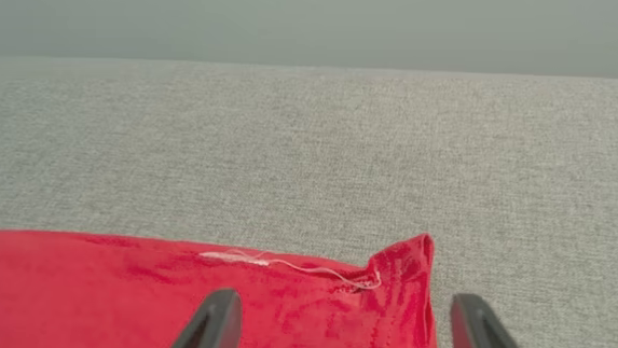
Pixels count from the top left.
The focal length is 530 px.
Prompt: Compute the depth difference, pixel (219, 177) minus pixel (457, 245). Measure in centimeters. Answer in a sentence.
Response: The gap is 4.3 cm.

Prompt: Depth check: is pixel (616, 71) in front of pixel (552, 300) from the camera's point of view? (Y/N)
Response: N

Prompt: What is the true 3D distance from pixel (535, 235) to pixel (616, 71) (centimeters)? Answer in a sentence.
Response: My estimate is 33.8 cm.

Prompt: Depth to pixel (516, 161), please. Measure in centimeters. Tell me briefly.
Response: Estimated at 24.7 cm.

Prompt: the depth at pixel (535, 235) (centimeters)? Answer in a sentence.
Response: It's about 20.7 cm away.

Prompt: Give me the range from the camera to pixel (433, 262). Measure in centimeters. Tell me briefly.
Response: 19.9 cm, roughly.

